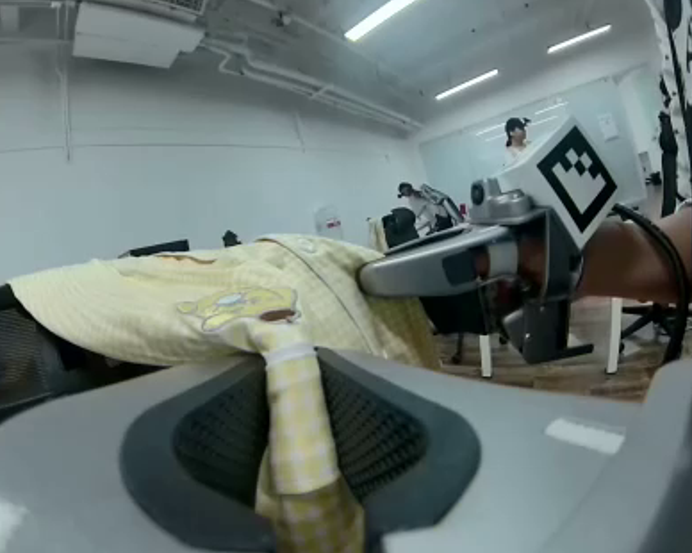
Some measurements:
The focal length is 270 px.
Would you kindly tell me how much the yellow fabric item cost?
I'm sorry, but the photo doesn't show what it cost, so I can't tell.
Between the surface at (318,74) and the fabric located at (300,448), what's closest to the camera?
The fabric located at (300,448).
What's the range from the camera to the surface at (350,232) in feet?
12.7 ft.
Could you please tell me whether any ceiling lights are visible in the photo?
Yes, there are bright strip lights on the ceiling.
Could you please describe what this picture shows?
A pale yellow checked fabric item with a cartoon design is held near a grey gripper, with another gripper bearing a black-and-white marker beside it and people in the background of a white-walled room.
